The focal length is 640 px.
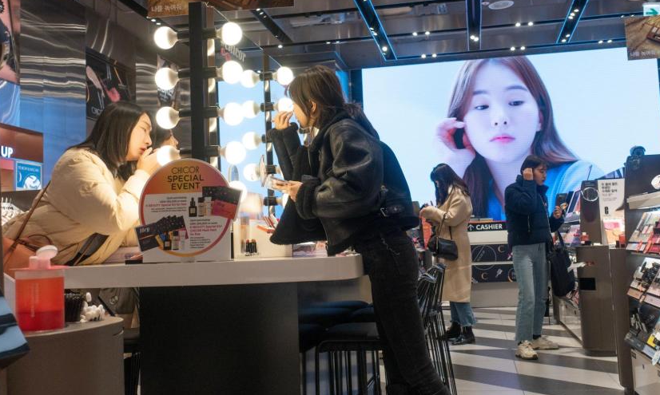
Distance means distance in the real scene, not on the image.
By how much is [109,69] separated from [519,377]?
5.77 meters

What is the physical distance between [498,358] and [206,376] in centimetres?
347

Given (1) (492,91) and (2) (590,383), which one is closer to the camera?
(2) (590,383)

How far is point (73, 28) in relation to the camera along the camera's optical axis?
22.4 feet

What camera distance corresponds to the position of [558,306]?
7222 millimetres

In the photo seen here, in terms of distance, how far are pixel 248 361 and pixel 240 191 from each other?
62cm

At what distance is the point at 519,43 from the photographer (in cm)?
1004

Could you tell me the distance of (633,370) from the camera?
12.3 ft

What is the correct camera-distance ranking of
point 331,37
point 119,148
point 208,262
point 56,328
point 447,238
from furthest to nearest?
point 331,37 > point 447,238 > point 119,148 > point 208,262 > point 56,328

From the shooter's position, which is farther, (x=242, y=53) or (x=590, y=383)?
(x=590, y=383)

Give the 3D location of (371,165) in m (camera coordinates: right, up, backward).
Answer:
(0.14, 0.11, -2.18)

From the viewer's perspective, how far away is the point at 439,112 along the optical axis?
1061 centimetres

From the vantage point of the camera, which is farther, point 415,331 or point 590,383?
point 590,383

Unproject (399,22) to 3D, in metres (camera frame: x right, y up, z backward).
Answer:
(1.03, 2.58, -9.38)

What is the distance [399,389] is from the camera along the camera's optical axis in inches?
94.8

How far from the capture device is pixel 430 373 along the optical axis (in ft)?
7.63

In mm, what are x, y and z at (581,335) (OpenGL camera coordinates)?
(2238, -1231, -5634)

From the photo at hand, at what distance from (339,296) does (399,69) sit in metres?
8.08

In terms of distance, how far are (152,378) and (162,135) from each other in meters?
1.20

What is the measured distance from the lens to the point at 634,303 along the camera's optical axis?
12.3 ft

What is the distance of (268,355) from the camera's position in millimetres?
2320

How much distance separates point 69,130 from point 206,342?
5009 mm

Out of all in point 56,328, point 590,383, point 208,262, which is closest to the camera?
point 56,328
